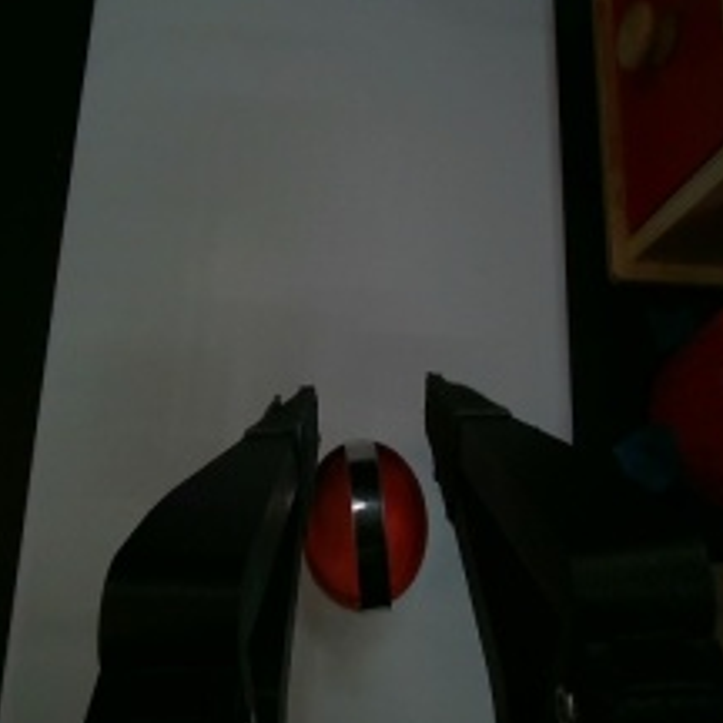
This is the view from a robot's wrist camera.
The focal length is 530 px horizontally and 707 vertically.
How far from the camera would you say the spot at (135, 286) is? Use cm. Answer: 25.0
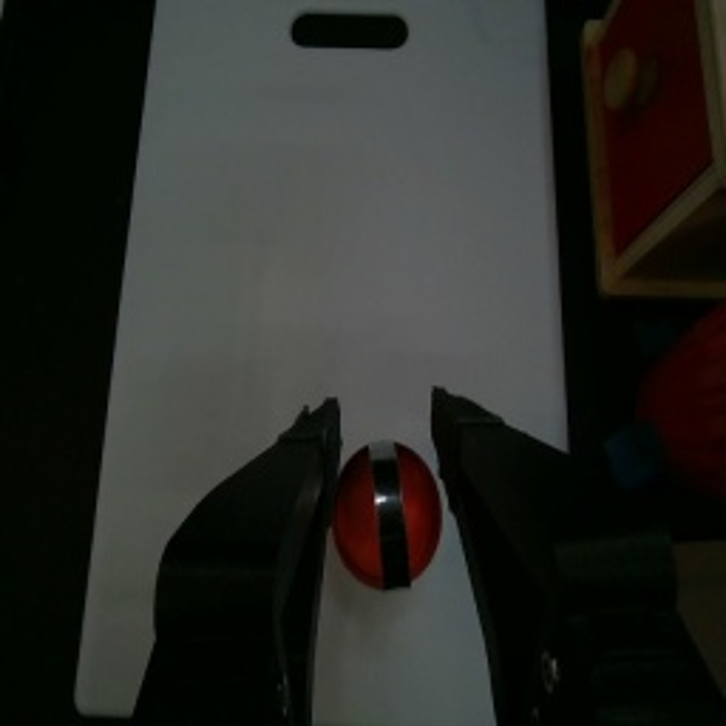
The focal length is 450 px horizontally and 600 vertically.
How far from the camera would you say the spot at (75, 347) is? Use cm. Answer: 25.0
